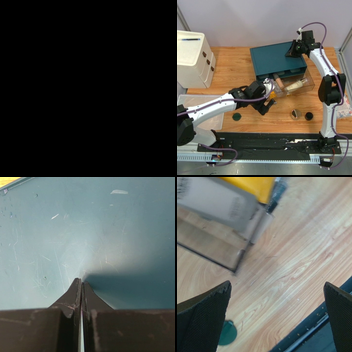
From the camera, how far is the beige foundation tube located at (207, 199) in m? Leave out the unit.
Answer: 0.129
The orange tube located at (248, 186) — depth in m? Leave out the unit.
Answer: 0.136
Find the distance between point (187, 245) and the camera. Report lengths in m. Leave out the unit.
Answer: 0.253
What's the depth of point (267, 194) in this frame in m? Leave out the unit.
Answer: 0.151
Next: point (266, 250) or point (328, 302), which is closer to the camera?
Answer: point (328, 302)
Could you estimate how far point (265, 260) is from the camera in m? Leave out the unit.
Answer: 0.257
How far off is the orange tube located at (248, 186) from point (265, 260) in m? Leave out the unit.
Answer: 0.136
